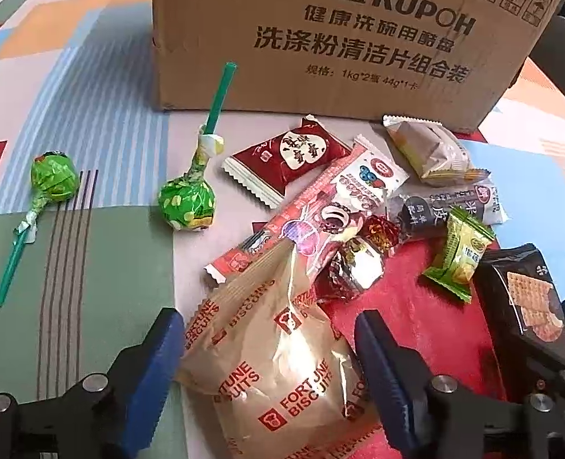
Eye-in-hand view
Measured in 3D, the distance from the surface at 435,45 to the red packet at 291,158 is 108 mm.
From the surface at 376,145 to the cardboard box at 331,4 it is 94 mm.
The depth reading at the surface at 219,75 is 173 mm.
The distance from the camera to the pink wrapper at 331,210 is 162 mm.
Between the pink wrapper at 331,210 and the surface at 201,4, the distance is 115 mm.
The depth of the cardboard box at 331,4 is 142 mm.
